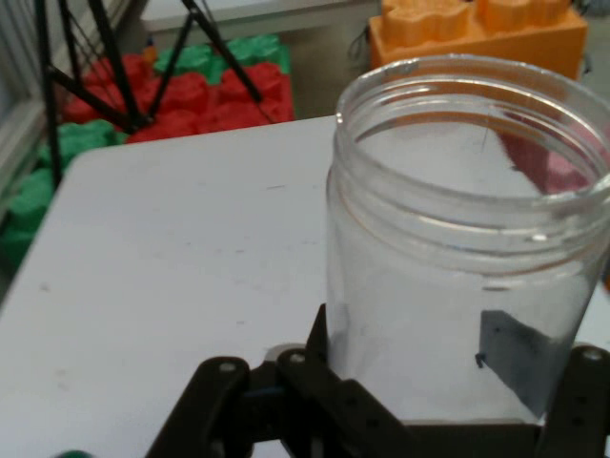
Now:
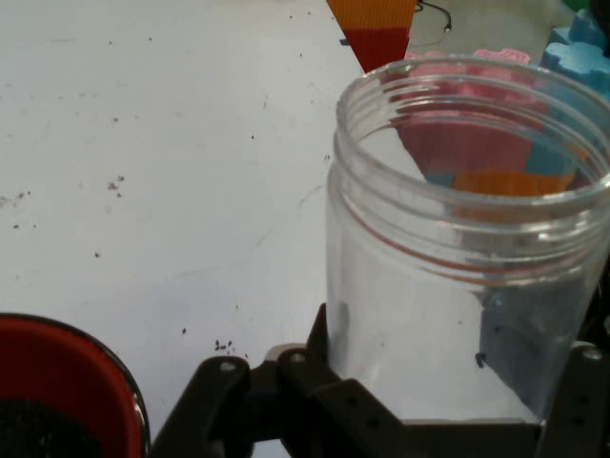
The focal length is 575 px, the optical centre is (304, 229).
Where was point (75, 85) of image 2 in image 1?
[297, 233]
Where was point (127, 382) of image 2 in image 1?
out of view
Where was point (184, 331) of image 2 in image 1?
out of view
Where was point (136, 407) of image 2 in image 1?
out of view
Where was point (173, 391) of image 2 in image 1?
out of view
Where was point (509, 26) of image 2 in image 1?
out of view
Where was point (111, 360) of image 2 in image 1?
out of view
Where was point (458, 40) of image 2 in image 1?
[598, 83]
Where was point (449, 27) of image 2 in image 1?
[586, 70]
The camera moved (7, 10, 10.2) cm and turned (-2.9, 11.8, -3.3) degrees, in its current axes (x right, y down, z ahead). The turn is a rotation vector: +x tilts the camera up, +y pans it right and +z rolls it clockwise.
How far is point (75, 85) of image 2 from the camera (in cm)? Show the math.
Same point in image 1: (297, 233)
Lens distortion: small
Corrected for the turn = (297, 233) rotated by (2.9, -11.8, 3.3) degrees = (177, 200)
Disparity in y = 200 - 85 = 115 px
Pixels from centre = 200 - 229 = -29 px
Depth = (focal length * move down - pixels from centre * move ahead) / disparity = (575 * 10 - (-29) * 10.2) / 115 = (5750 - (-295.8)) / 115 = 6045.8 / 115 = 52.6 cm
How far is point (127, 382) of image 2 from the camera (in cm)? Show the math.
Same point in image 1: out of view, so can't triangulate
Estimated depth ~ 23.9 cm
